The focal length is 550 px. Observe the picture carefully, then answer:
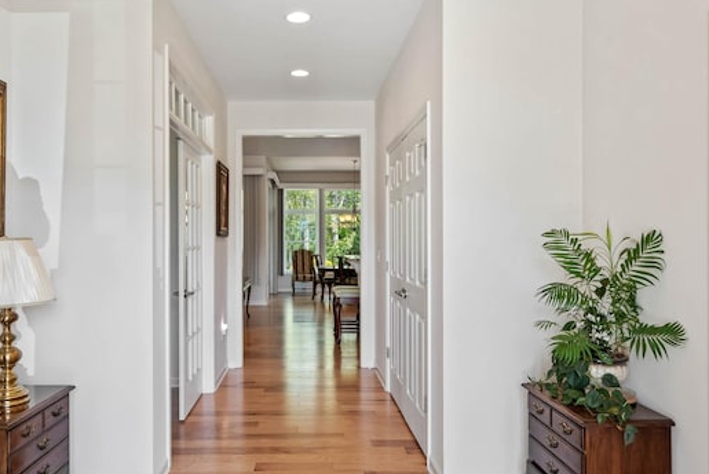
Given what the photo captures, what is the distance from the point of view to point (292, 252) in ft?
40.3

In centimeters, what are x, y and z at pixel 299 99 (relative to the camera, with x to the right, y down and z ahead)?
(-53, -131, 525)

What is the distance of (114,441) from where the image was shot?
104 inches

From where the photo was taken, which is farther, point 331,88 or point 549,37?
point 331,88

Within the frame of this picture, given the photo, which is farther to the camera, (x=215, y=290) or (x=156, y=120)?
(x=215, y=290)

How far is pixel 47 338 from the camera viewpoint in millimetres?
2624

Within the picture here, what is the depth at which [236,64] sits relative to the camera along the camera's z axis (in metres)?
4.18

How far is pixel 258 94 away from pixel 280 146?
13.2ft

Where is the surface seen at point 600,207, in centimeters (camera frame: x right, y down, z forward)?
(115, -14, 265)

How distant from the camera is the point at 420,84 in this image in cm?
329

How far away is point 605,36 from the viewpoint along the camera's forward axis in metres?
2.61

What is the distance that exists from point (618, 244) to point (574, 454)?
0.93m

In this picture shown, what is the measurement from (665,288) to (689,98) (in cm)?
72

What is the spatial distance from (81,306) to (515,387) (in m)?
2.18

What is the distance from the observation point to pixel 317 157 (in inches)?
379

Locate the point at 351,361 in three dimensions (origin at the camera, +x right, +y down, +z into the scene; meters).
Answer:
(-0.03, 1.28, 5.63)

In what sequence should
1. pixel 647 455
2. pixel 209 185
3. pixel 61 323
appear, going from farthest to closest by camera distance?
pixel 209 185 → pixel 61 323 → pixel 647 455

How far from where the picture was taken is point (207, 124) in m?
4.44

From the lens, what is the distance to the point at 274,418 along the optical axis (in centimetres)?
384

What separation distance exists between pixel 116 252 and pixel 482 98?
196cm

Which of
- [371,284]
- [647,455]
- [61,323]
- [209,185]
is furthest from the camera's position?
[371,284]

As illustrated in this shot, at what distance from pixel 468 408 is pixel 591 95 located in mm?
1632
